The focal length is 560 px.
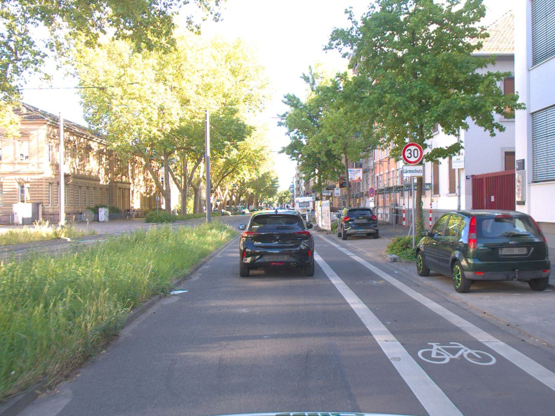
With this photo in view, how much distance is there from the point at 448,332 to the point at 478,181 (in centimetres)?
1929

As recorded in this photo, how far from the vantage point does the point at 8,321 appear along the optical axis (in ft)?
18.0

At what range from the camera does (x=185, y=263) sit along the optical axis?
507 inches

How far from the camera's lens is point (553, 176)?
1754cm

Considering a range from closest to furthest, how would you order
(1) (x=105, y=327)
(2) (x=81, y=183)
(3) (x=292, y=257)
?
(1) (x=105, y=327) < (3) (x=292, y=257) < (2) (x=81, y=183)

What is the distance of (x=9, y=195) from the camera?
57.9 meters

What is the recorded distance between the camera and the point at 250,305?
879 cm

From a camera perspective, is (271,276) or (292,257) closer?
(292,257)

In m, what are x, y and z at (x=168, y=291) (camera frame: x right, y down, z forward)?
(-1.92, 1.40, 9.95)

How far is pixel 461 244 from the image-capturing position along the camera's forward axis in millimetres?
10130

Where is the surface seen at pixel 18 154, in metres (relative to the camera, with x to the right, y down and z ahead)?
(-26.55, -5.26, 58.04)

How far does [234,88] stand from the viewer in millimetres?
66575

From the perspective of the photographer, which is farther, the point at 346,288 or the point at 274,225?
the point at 274,225

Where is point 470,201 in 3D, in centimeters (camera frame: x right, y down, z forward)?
(881, -30, 2542)

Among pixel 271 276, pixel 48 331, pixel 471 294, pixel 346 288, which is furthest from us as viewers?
pixel 271 276

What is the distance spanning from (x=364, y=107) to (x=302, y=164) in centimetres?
3680

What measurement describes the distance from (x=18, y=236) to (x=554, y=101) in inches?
875

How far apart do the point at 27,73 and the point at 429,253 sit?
2264 cm

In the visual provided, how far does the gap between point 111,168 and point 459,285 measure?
75.5 meters

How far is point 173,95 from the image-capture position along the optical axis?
62347 millimetres

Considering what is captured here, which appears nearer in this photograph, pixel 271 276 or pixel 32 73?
pixel 271 276

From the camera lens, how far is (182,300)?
9.30 m

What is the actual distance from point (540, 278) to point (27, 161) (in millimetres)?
65048
